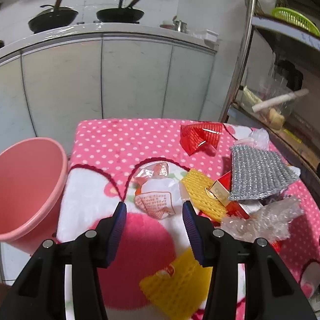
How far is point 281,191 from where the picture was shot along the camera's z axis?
164mm

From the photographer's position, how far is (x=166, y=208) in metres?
0.147

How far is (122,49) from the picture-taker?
58.4 cm

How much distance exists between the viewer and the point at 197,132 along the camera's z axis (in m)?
0.259

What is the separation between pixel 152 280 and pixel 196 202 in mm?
109

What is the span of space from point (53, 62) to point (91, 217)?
70.4 cm

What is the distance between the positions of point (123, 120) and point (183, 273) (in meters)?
0.287

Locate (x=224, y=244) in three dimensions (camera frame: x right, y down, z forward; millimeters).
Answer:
(34, 44, 66)

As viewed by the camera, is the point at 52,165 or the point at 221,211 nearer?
the point at 221,211

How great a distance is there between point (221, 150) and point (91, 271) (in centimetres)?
30.6

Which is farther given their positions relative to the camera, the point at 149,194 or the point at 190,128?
the point at 190,128

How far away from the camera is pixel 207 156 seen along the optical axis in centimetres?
27.4

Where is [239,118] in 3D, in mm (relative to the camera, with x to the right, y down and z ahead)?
(294, -155, 490)

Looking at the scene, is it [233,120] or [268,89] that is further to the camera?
[233,120]

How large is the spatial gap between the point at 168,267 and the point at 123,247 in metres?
0.052

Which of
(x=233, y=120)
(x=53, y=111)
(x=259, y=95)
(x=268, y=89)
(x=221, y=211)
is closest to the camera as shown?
(x=221, y=211)

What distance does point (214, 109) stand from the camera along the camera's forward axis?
3.414 ft

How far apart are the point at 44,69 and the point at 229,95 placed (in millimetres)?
796

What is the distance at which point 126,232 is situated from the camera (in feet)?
0.490

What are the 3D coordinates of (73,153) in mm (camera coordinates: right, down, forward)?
(-142, -12, 221)

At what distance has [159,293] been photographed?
95 mm

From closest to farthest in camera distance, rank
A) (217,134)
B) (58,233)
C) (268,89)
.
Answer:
1. (58,233)
2. (217,134)
3. (268,89)

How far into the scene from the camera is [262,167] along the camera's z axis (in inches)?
6.66
